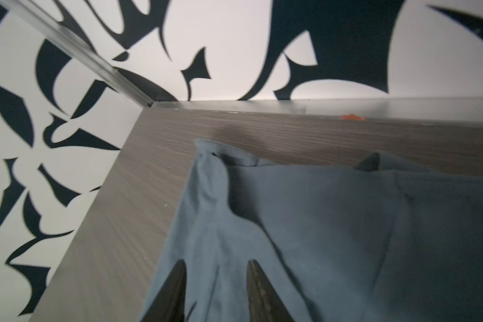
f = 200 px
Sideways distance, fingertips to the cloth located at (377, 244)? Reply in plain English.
Centering the tool tip on the cloth located at (377, 244) calls for a sideways translation of 110 millimeters to the right.
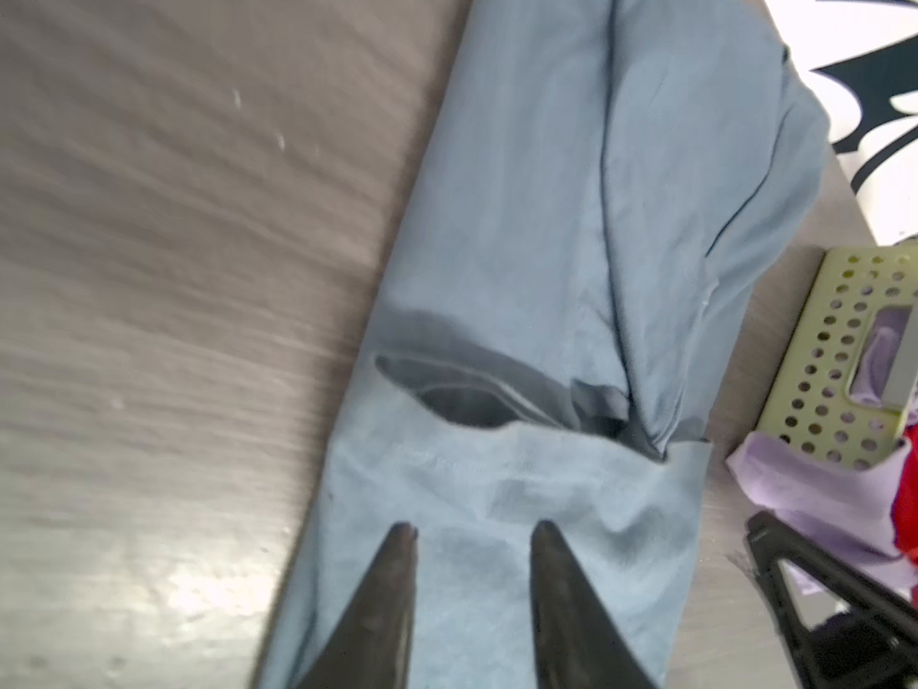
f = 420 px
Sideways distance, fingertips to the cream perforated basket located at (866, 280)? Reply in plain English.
Centering the tool tip on the cream perforated basket located at (866, 280) calls for a sideways translation of 338 millimeters to the right.
